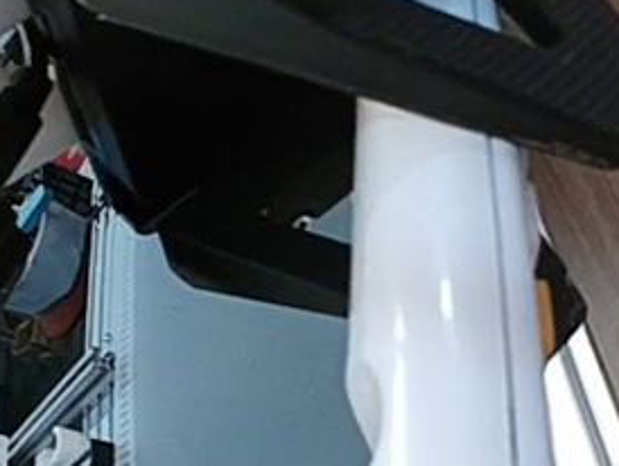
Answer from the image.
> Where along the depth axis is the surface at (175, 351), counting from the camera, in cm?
Roughly 69.3 centimetres from the viewpoint.
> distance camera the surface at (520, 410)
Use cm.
Roughly 7.5 centimetres from the viewpoint.
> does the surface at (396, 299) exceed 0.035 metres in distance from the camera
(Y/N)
Y.
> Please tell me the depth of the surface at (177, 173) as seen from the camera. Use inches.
I'd estimate 5.5 inches.
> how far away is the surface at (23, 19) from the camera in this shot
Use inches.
The surface at (23, 19) sits about 5.0 inches away.
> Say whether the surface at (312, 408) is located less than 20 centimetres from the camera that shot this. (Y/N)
N.
